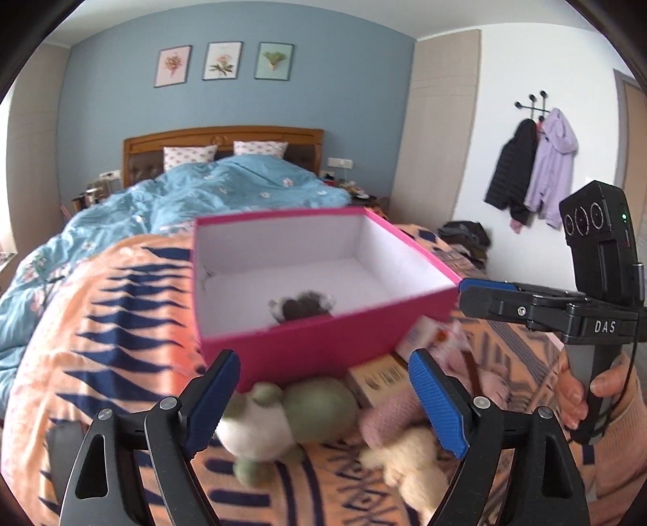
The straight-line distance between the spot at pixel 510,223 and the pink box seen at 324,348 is 1.65 m.
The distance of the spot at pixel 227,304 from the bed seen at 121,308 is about 0.18 m.
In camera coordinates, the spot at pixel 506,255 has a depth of 1.34 m.
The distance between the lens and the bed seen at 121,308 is 0.28 m.
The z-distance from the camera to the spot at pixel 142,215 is 0.91 m.
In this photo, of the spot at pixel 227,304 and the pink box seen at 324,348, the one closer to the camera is the pink box seen at 324,348.
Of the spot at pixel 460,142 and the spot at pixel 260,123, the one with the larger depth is the spot at pixel 260,123.
